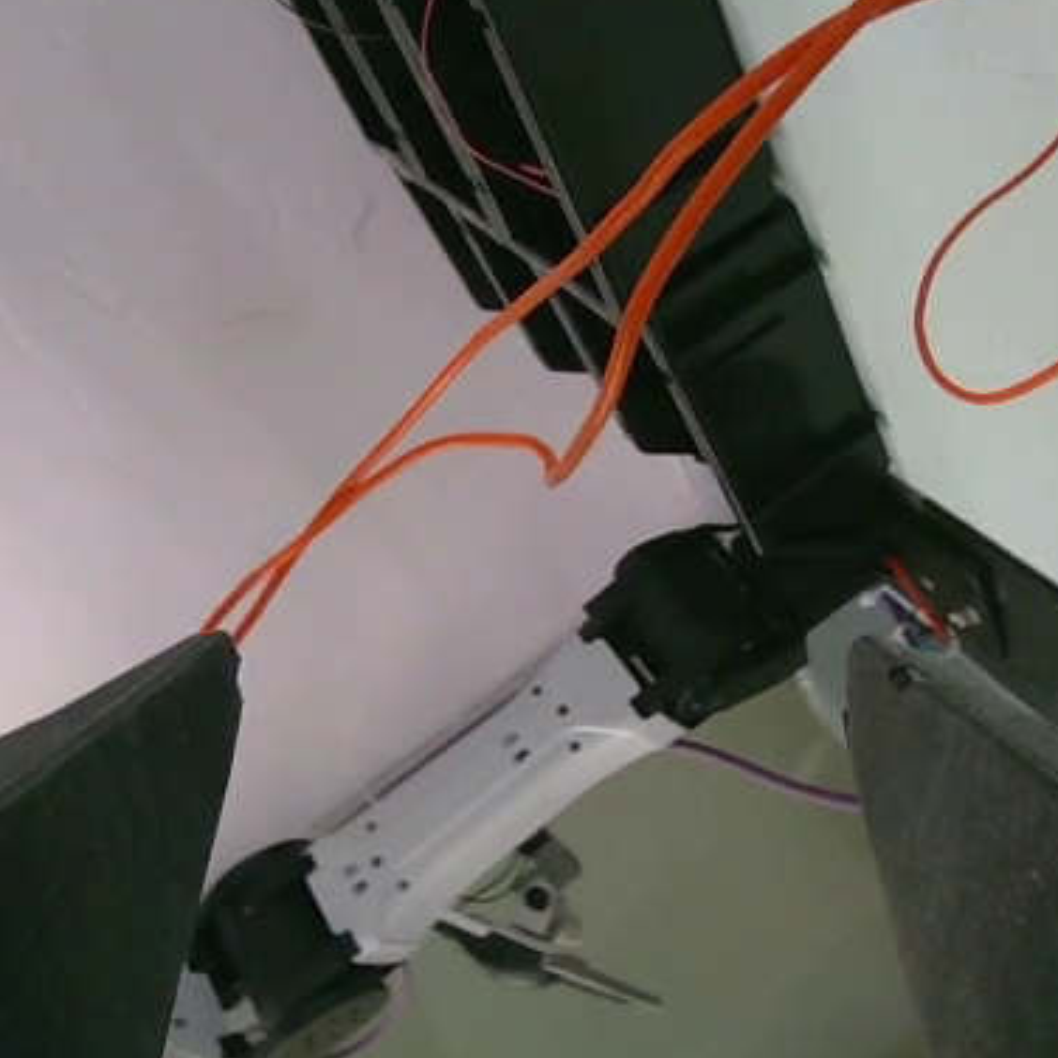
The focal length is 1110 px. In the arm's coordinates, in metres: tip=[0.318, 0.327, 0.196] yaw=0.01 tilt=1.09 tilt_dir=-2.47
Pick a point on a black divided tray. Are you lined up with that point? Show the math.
Black divided tray: pixel (572, 43)
Spot straight below the gripper: right of the image
Gap right in the image ≈ -0.150 m
Gap up in the image ≈ -0.180 m
Image right, in the arm's axes = (cos(yaw), sin(yaw)) = (cos(0.01), sin(0.01)) = (1.000, 0.010)
Image up, in the arm's axes = (-sin(yaw), cos(yaw)) = (-0.010, 1.000)
Move = gap right * image right + gap up * image up = -0.150 * (1.000, 0.010) + (-0.180) * (-0.010, 1.000) = (-0.148, -0.181) m
Target = tip + move = (0.318, 0.327) + (-0.148, -0.181) = (0.170, 0.146) m
Distance to move = sqrt((-0.148)^2 + (-0.181)^2) = 0.234 m
Lined up (within 0.02 m)? 0.234 >= 0.02, so no
